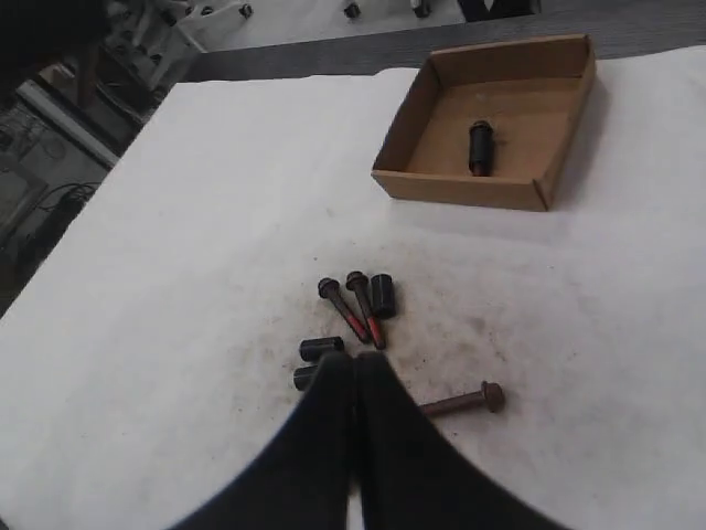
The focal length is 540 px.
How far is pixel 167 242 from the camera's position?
0.670 meters

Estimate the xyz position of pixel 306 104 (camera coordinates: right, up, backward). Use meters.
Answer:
(-0.059, 0.173, -0.687)

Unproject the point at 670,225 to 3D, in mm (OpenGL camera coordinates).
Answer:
(219, 11, -377)

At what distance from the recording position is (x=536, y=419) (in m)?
0.351

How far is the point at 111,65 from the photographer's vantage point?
7.938 ft

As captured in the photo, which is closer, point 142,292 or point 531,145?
point 531,145

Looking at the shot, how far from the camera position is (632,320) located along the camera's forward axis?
355 mm

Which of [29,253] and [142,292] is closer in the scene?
[142,292]

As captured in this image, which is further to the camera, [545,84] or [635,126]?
[545,84]

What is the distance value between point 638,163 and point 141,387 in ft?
1.616

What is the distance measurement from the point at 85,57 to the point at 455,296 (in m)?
0.298

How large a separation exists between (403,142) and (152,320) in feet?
1.090

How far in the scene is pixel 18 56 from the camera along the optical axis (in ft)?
0.870

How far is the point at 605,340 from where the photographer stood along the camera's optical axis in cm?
35.6

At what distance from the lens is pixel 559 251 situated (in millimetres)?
407

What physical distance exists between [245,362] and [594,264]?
1.006 ft

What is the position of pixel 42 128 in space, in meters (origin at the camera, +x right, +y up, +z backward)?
(-1.842, 0.668, -3.255)

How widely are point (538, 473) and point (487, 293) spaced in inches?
5.18

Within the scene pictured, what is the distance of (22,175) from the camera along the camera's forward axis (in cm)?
289.7

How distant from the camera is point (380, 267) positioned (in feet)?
1.583

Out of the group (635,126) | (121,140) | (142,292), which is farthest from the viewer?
(121,140)

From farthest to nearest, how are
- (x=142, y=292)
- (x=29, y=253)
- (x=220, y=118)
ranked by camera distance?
(x=29, y=253) → (x=220, y=118) → (x=142, y=292)

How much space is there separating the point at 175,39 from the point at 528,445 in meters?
2.974
